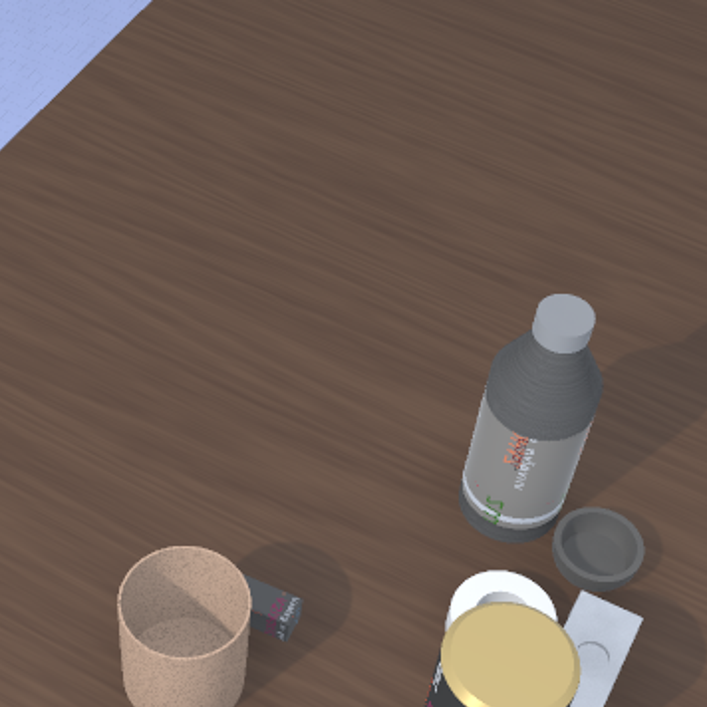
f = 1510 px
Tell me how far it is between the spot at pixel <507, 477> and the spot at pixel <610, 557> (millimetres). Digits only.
90
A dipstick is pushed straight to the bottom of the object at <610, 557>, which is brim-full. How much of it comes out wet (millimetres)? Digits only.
16
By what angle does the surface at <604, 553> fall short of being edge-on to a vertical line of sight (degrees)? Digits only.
90
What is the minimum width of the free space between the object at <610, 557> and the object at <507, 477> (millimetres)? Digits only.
5
